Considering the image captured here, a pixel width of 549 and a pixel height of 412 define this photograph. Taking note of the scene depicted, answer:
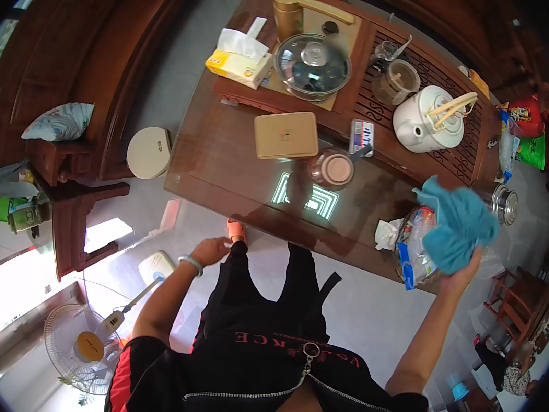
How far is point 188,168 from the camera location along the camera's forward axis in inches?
25.11

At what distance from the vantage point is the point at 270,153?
42.6 cm

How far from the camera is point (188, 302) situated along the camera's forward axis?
1293 mm

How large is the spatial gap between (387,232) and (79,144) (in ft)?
4.713

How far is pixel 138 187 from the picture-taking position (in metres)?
1.185

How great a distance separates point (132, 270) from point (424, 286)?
1.837 metres

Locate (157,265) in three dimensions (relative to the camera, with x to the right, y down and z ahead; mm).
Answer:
(-805, 412, 1248)

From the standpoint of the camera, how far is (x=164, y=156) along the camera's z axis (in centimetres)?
79.9

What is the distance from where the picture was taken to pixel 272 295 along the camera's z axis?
110.3 cm

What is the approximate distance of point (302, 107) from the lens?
471 millimetres

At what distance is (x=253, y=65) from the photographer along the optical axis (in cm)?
39.4

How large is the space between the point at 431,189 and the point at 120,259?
2.033 meters

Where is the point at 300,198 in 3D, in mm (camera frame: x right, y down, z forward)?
(148, -41, 1202)

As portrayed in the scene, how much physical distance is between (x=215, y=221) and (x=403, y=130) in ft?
3.688

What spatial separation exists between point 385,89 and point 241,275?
744 millimetres

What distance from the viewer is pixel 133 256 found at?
1338 mm

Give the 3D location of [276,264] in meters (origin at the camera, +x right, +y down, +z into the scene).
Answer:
(0.011, 0.330, 1.168)

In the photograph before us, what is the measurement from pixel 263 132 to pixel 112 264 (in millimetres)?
1894
